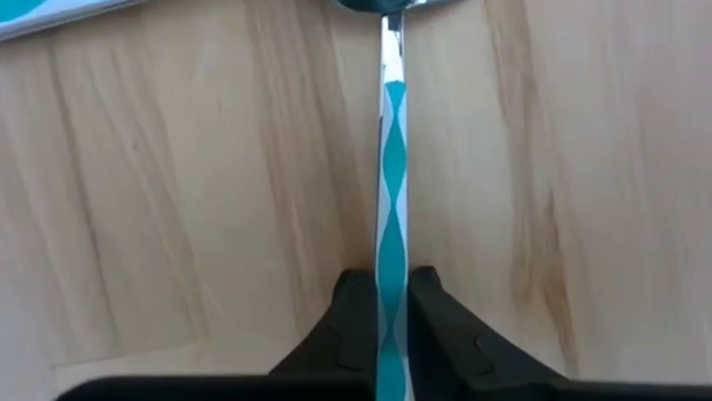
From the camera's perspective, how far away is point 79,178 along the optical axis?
8.6 centimetres

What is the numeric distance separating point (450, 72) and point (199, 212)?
0.190 feet

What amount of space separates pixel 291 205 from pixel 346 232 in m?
0.013

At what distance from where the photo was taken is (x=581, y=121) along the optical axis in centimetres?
8.1

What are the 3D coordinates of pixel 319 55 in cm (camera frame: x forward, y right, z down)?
(8.4, -0.7, -2.9)

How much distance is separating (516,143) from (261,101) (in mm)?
51

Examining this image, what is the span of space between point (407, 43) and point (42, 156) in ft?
0.257

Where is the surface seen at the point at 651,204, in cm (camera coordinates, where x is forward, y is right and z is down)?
(8.3, 5.8, 0.1)

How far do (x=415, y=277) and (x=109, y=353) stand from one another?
0.069 meters

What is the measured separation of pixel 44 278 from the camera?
8.8 cm

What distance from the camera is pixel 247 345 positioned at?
0.089 meters

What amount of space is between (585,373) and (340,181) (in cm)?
6.8

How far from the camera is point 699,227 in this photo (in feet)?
0.273

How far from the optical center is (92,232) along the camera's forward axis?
87mm

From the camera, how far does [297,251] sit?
0.087m

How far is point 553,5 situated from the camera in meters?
0.080

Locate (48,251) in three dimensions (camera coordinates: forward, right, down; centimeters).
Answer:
(8.7, -6.6, 1.1)

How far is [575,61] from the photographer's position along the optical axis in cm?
8.0
